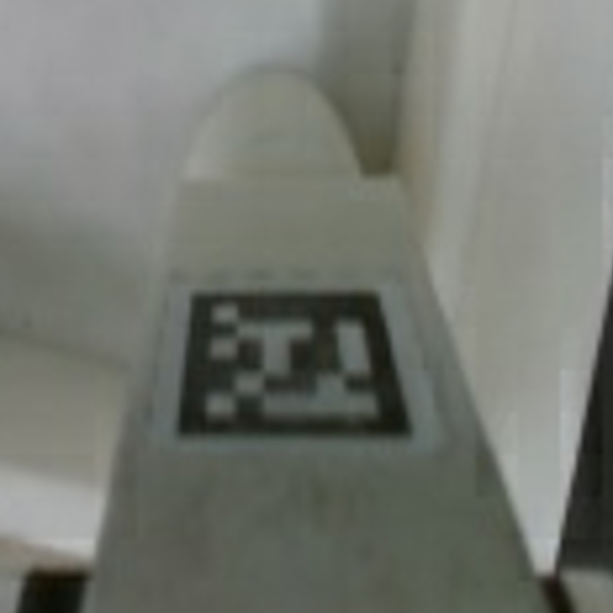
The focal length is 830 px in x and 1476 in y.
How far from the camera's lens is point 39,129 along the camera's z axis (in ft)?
0.445

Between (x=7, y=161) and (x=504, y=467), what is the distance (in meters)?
0.084

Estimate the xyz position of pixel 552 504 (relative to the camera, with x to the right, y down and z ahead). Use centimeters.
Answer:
(3.7, 1.7, 13.2)

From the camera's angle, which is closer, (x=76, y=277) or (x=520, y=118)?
(x=520, y=118)

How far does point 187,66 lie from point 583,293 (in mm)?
64

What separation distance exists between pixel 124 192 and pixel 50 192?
0.013 meters

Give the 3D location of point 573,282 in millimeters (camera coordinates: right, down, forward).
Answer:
(38, -2, 125)

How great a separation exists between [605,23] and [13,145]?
9.2 cm

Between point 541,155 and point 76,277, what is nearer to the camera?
point 541,155

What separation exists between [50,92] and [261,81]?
0.035m

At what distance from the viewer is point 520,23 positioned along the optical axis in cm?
11.6

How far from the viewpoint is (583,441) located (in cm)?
16.2

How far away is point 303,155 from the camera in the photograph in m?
0.127

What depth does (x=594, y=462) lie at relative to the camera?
163 mm

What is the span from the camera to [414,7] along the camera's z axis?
0.139 metres

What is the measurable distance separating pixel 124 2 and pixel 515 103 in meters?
0.062

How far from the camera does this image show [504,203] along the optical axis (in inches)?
4.77

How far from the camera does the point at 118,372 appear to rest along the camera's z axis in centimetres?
14.4

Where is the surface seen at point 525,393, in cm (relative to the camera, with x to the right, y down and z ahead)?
(3.2, 0.7, 12.8)

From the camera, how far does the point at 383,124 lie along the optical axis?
0.467 feet
